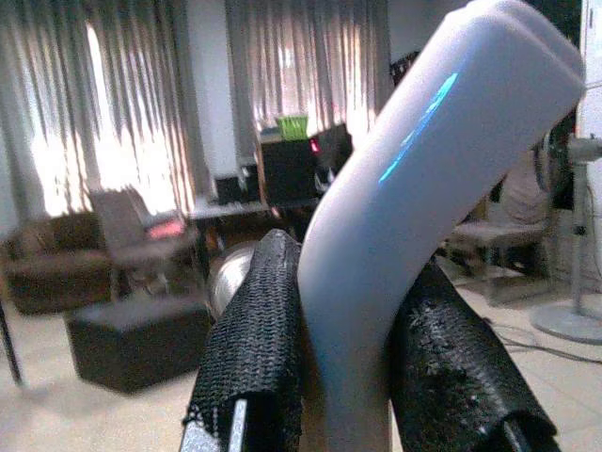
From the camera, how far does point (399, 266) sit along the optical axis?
6.4cm

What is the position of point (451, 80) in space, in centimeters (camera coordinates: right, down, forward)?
(2.4, -2.3, 6.1)

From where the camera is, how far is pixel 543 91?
2.41 inches

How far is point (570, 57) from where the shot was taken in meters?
0.062

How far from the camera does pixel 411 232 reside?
0.063 metres

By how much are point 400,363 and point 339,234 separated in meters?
0.024

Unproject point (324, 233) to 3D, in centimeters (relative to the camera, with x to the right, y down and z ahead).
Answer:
(0.4, 0.2, 6.8)

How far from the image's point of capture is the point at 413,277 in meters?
0.066

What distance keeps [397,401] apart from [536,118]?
0.053 m

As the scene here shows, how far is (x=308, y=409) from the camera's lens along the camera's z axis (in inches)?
2.90

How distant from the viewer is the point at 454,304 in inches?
2.64

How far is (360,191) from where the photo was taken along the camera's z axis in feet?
0.212

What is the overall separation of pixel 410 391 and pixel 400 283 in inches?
0.67

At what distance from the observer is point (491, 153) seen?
0.203 ft

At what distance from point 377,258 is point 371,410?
3.1cm

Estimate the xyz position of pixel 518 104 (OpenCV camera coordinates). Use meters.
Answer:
(0.035, -0.019, 0.061)
